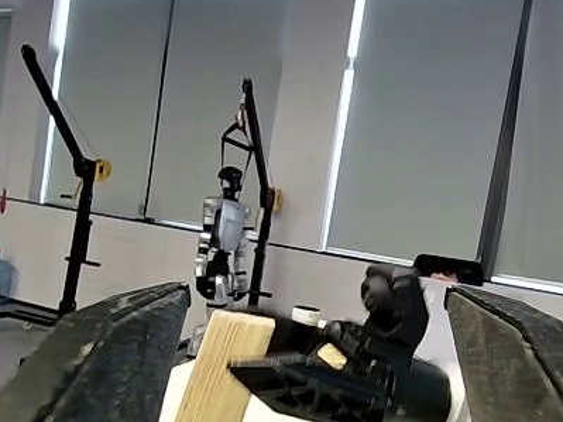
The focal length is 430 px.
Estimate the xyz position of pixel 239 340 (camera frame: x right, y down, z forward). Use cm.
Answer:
(-2.1, 6.5, 21.2)

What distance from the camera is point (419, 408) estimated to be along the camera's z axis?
0.236m

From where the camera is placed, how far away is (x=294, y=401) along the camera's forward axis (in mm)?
193

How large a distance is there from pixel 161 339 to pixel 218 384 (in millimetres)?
136

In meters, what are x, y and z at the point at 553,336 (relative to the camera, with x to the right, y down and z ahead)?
(0.044, 0.020, 0.063)

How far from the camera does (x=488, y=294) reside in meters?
0.086

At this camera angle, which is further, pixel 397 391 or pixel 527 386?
pixel 397 391

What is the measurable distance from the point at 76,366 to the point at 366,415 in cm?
17.5

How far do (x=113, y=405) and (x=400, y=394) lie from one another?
7.96 inches

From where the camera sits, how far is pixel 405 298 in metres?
0.234

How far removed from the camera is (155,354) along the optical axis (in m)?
0.083

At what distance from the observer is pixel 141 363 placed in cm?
7.7

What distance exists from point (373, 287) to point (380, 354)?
0.039 metres

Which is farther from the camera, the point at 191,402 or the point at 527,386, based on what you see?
the point at 191,402

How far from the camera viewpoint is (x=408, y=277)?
0.768ft

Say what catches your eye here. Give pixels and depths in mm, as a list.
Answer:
- slotted leg (206, 421): 203 mm

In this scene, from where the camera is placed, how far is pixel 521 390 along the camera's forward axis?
0.061 metres
